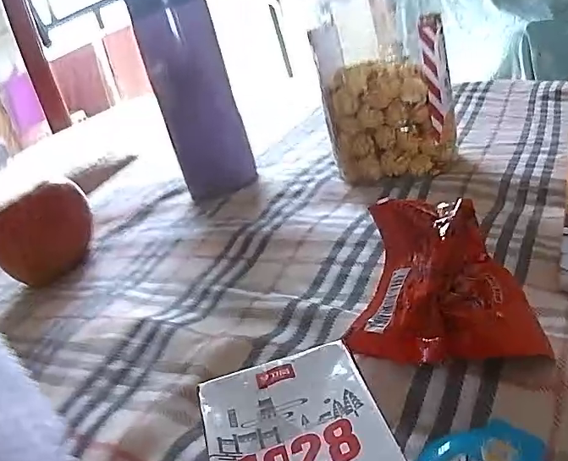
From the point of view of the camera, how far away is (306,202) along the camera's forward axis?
1.224 feet

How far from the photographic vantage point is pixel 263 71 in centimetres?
371.7

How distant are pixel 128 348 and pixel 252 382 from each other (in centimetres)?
13.5

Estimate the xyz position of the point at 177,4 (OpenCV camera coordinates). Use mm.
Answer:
(-85, -184, 382)

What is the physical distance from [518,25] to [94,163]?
1277 millimetres

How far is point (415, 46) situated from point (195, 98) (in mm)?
173

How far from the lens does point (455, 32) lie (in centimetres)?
179.3

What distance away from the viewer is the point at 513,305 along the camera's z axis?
18.5 cm

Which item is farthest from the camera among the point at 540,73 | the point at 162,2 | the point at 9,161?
the point at 9,161

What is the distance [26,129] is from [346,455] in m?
2.846

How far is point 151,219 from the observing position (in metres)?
0.440

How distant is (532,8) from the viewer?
146.1 centimetres

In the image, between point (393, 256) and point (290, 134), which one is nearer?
point (393, 256)

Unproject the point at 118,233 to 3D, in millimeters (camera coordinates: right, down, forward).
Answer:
(-141, -3, 437)

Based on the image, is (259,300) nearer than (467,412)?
No

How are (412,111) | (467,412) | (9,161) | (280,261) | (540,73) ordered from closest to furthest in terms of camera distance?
(467,412), (280,261), (412,111), (540,73), (9,161)

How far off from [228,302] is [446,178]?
0.581ft

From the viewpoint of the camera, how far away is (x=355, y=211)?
0.340m

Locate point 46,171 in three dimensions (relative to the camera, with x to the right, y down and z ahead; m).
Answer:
(-0.730, -0.224, 1.509)

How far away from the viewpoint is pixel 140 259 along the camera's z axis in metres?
0.375

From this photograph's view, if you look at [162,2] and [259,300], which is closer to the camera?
[259,300]

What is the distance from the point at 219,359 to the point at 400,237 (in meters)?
0.096

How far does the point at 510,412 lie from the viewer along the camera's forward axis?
0.159 m
